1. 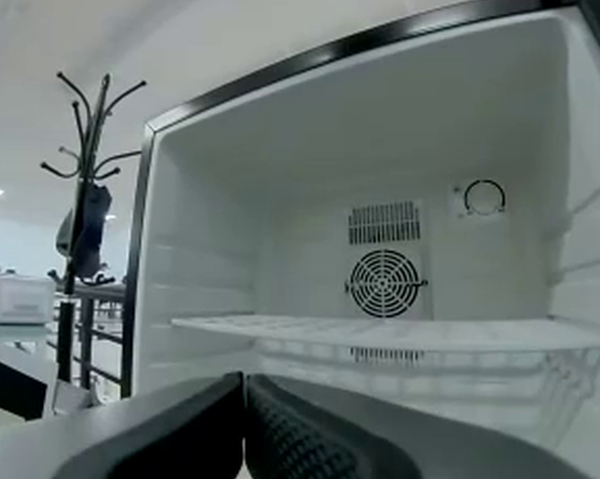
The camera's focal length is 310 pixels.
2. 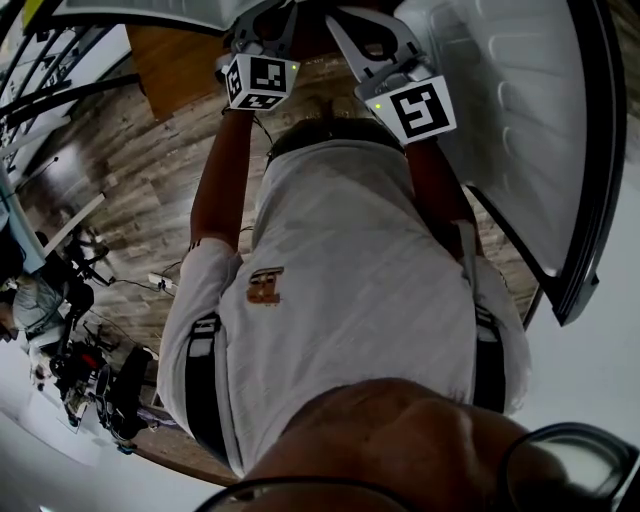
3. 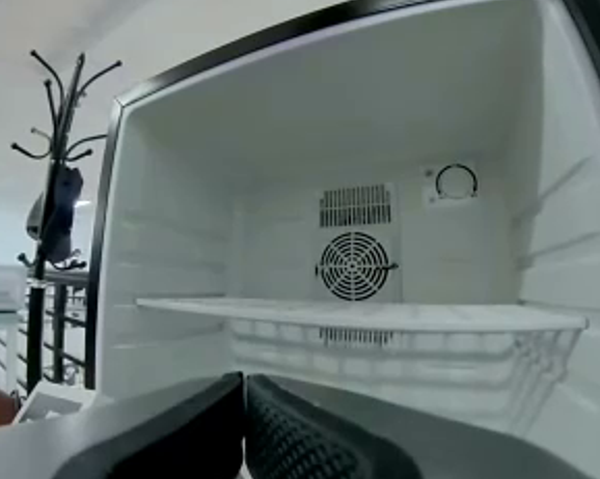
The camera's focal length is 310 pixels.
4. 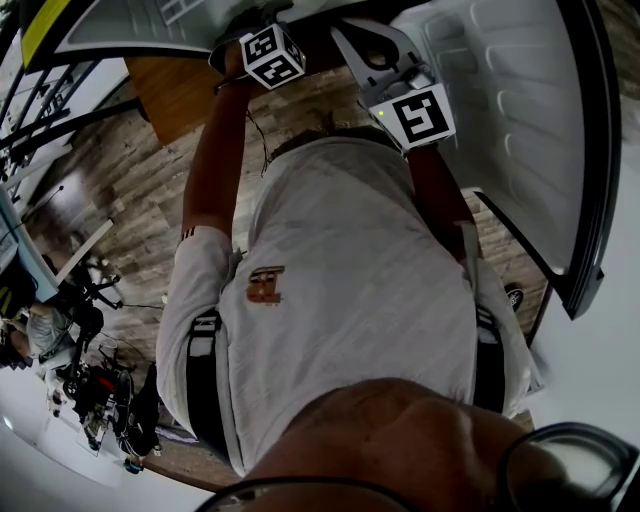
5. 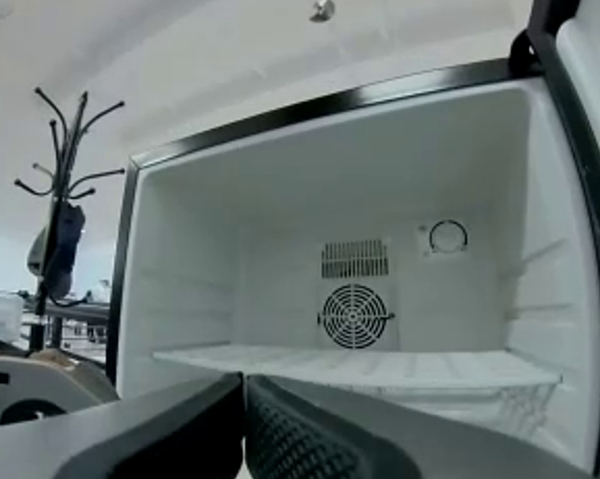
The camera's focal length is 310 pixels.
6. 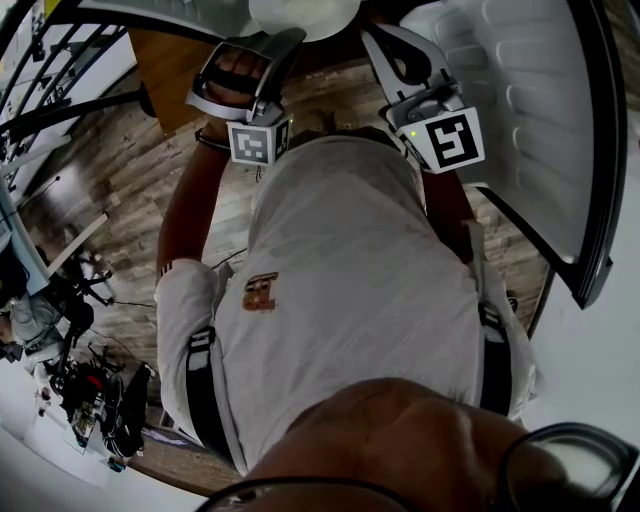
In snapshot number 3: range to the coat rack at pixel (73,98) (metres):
0.82
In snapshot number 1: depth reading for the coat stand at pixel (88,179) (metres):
0.85
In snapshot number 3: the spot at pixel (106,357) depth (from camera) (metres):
0.27
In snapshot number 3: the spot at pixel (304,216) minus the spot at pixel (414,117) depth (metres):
0.13
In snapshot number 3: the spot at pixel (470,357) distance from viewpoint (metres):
0.32
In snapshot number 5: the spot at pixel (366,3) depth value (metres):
2.60
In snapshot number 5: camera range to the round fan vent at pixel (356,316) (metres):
0.41
